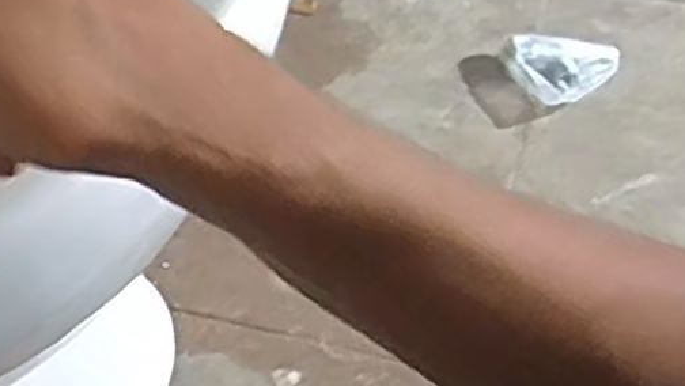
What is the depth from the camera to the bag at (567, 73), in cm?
79.6
